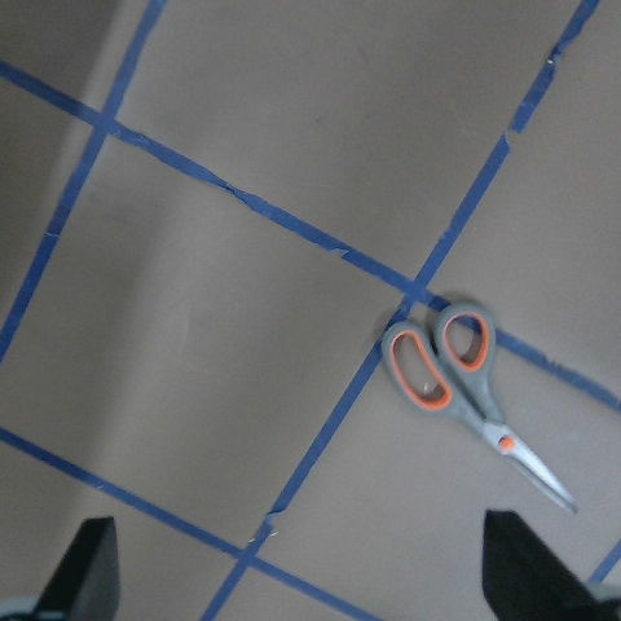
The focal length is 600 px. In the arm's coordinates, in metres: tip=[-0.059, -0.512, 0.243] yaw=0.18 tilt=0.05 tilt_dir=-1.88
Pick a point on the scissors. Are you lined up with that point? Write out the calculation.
Scissors: at (462, 395)
Spot straight below the gripper: (278, 333)
Offset right in the image ≈ 0.129 m
Offset up in the image ≈ -0.047 m
Image right, in the arm's axes = (cos(yaw), sin(yaw)) = (cos(0.18), sin(0.18)) = (0.984, 0.179)
Image up, in the arm's axes = (-sin(yaw), cos(yaw)) = (-0.179, 0.984)
Move = offset right * image right + offset up * image up = 0.129 * (0.984, 0.179) + (-0.047) * (-0.179, 0.984) = (0.135, -0.023) m
New position = tip + move = (-0.059, -0.512) + (0.135, -0.023) = (0.076, -0.535) m
Distance to move = sqrt(0.135^2 + (-0.023)^2) = 0.137 m
Lined up (within 0.02 m)? 0.137 >= 0.02, so no
